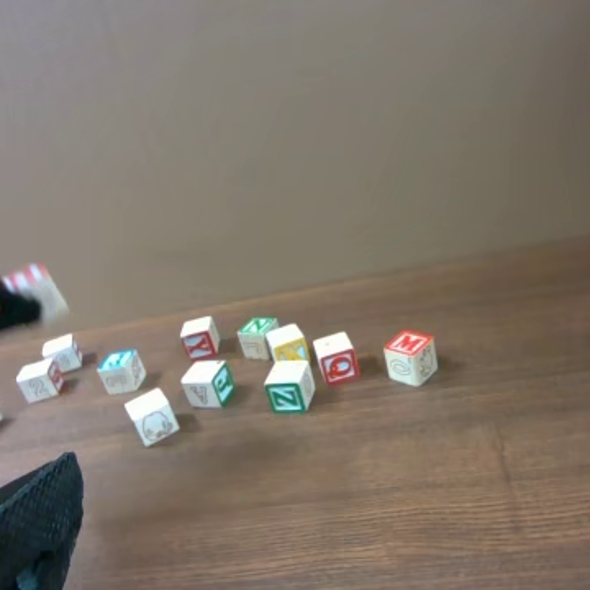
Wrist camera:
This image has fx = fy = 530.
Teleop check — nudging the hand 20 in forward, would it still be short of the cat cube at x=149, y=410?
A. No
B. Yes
A.
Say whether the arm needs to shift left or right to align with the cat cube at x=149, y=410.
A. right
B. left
B.
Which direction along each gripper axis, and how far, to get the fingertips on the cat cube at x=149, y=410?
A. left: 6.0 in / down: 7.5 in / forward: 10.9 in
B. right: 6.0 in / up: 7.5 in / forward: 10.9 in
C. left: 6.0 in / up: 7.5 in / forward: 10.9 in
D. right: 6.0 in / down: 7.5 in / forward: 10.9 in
A.
